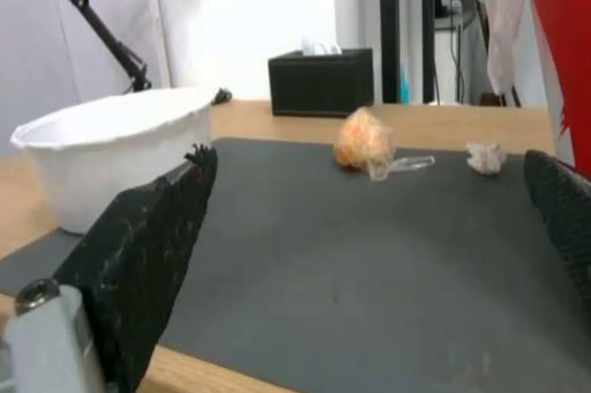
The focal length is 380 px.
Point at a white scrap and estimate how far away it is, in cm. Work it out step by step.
Location: (486, 159)
Endpoints: (467, 159), (506, 159)
Span in the image = 506 - 467 = 39 px
True span ≈ 4.8 cm
Depth = focal length × true span / span in the image = 380 × 4.8 / 39 = 46.8 cm
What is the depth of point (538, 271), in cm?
31.7
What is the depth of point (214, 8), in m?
0.99
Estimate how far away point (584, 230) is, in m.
0.10
